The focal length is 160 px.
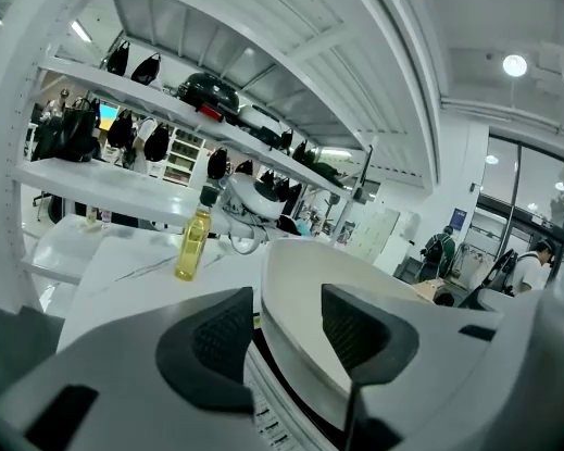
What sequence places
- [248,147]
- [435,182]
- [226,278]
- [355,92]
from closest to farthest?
[226,278]
[248,147]
[355,92]
[435,182]

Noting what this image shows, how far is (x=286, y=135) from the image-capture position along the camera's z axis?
1.363 metres

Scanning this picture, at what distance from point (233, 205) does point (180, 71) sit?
3.492 meters

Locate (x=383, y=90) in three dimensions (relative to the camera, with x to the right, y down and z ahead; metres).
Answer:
(1.238, -1.620, 1.422)

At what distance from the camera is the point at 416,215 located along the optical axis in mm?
3159

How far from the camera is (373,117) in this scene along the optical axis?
2.057 meters

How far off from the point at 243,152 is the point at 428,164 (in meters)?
2.882

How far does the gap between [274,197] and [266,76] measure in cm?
72.7

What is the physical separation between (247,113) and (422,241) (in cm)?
422.5

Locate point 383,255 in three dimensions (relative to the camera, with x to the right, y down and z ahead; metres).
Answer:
(2.263, 0.721, 3.353)

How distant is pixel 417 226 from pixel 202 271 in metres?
4.322

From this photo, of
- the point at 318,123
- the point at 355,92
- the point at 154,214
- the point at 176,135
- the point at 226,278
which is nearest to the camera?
the point at 226,278

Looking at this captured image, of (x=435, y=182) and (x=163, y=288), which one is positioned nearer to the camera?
(x=163, y=288)

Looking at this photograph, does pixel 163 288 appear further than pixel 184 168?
No

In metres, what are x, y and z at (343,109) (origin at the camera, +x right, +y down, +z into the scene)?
(0.999, -1.859, 2.169)

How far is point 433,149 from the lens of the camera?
1964 mm

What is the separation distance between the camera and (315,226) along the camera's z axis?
1.259 meters

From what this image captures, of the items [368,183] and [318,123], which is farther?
[368,183]

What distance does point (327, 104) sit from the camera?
760 millimetres

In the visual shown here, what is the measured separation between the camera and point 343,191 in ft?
3.835

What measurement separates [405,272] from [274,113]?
392.2cm

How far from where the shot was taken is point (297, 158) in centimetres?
147.9

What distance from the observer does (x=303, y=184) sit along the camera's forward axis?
168.1 cm
